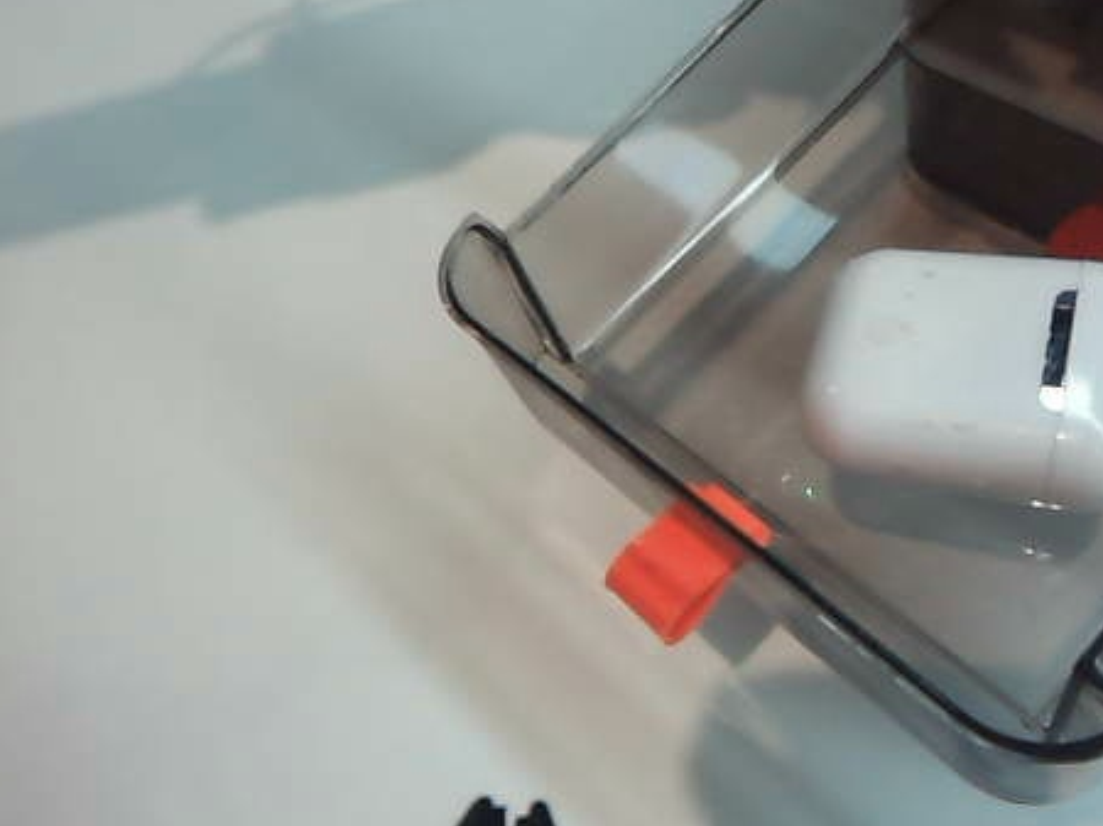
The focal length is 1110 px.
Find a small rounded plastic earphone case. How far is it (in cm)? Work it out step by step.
Location: (986, 388)
Endpoints: (964, 495), (999, 255)
Apparent size = √((999 − 964)² + (495 − 255)²) = 243 px
Real size ≈ 4.2 cm
Distance from the camera = focal length × real size / apparent size = 1110 × 4.2 / 243 = 19.2 cm
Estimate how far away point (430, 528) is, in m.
0.279
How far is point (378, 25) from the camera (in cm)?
38.5
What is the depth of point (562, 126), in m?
0.340
